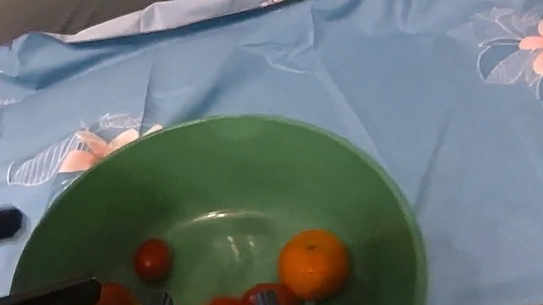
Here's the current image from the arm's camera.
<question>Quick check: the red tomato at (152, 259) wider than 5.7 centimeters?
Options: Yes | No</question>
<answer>No</answer>
